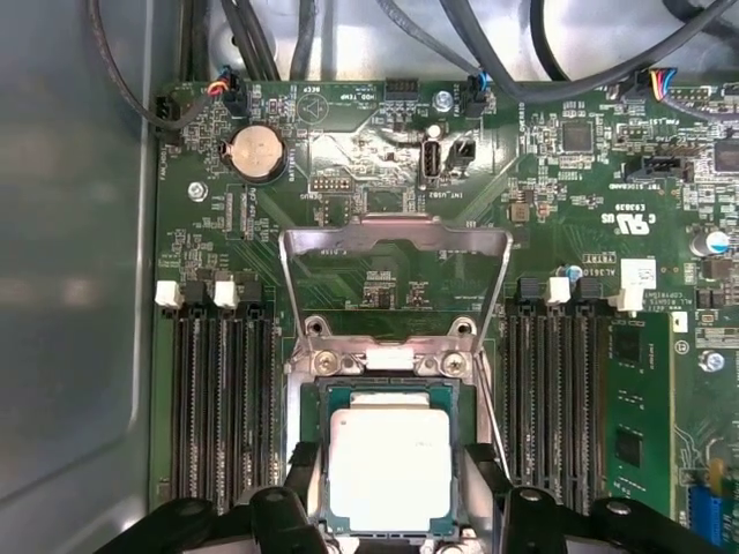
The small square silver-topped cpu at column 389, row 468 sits 15.8 cm from the camera.
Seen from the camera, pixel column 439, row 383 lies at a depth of 16.5 cm.
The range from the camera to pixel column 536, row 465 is 16.7 cm.
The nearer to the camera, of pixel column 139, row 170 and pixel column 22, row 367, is pixel column 22, row 367.
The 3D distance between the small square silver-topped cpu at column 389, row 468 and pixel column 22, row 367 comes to 11.2 cm.
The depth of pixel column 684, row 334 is 17.1 cm.
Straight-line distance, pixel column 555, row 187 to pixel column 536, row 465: 10.4 cm.
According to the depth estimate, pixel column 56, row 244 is 12.6 cm from the camera.
